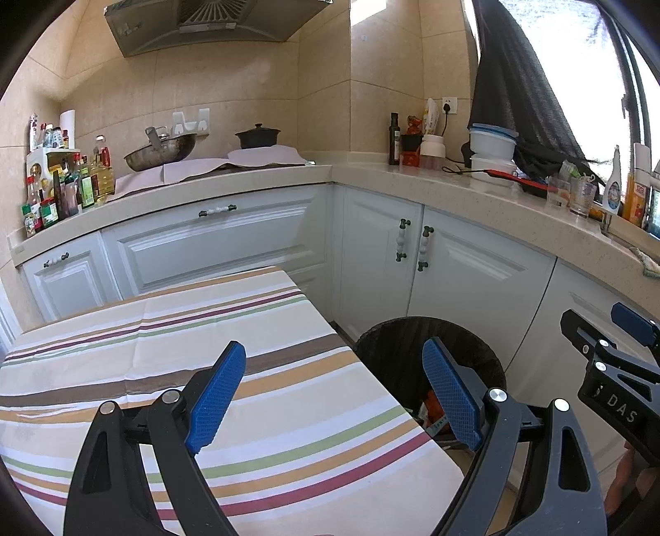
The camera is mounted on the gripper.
the point at (130, 259) z distance from camera (cm)	59.0
range to the striped-cloth bench at (248, 330) (cm)	34.2
3D dist the point at (260, 428) to the striped-cloth bench at (248, 330) (cm)	16.0
depth reading for the point at (260, 428) (cm)	20.9
est. distance the point at (130, 259) to the point at (277, 262) (cm)	51.9
the point at (372, 62) camera distance (cm)	76.3
